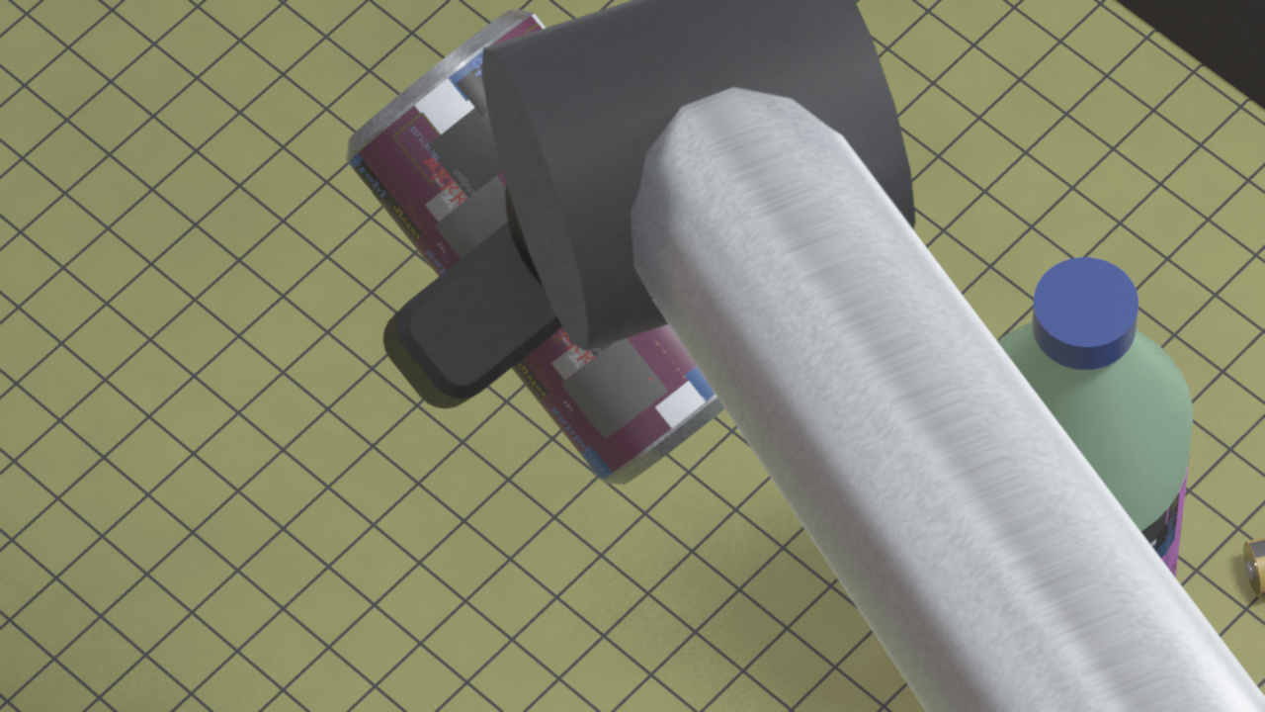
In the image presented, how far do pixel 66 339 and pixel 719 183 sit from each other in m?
0.688

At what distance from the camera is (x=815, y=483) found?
1.143m

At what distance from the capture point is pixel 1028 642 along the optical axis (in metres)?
1.070

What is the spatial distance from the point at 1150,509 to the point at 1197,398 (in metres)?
0.180

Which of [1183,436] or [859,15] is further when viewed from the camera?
[1183,436]

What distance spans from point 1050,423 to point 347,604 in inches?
27.65

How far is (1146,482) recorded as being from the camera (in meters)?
1.658

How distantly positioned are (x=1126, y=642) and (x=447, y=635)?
76.4cm

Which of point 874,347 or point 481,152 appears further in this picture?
point 481,152

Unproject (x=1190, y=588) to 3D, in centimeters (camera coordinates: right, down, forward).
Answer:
(17.8, 7.4, 180.9)

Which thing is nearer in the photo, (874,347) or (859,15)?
(874,347)

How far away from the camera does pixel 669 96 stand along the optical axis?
1238 mm

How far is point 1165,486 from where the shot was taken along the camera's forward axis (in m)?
1.666

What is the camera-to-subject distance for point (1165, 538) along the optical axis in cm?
169.8

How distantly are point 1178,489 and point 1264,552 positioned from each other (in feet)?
0.398

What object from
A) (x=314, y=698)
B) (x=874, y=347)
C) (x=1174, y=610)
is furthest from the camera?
(x=314, y=698)

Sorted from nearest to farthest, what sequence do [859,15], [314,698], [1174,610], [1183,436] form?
[1174,610], [859,15], [1183,436], [314,698]

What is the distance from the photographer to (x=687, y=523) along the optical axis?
182.6 cm

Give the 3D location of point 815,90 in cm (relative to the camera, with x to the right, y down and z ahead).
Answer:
(4.0, -5.8, 124.1)

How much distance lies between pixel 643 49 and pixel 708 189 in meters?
0.046

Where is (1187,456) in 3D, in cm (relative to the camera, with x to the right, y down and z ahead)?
(16.4, 3.0, 167.6)

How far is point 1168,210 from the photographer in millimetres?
1881

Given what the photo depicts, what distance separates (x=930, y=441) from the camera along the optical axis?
3.682 ft
